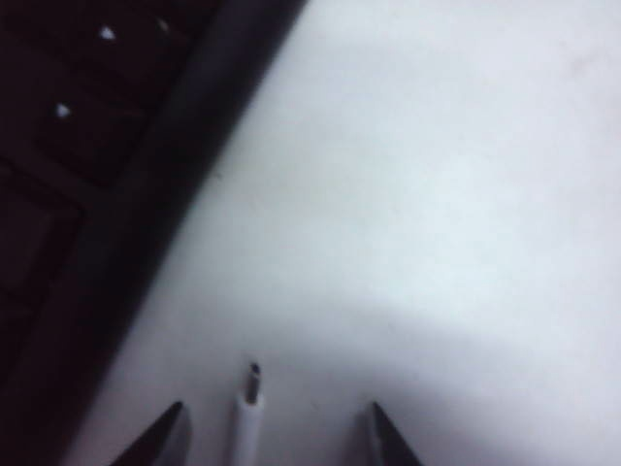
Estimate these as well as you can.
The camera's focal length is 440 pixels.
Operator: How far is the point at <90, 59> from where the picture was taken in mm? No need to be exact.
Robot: ~94 mm
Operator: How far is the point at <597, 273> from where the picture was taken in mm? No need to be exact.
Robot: ~98 mm
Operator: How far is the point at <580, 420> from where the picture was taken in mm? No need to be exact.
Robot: ~97 mm
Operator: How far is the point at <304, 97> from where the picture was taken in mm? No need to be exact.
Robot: ~107 mm
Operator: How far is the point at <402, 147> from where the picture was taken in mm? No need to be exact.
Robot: ~104 mm
